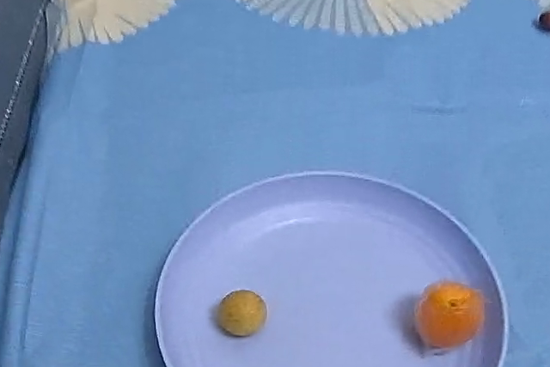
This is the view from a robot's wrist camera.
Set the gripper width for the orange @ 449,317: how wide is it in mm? 40 mm
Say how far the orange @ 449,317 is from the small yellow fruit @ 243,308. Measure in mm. 113 mm
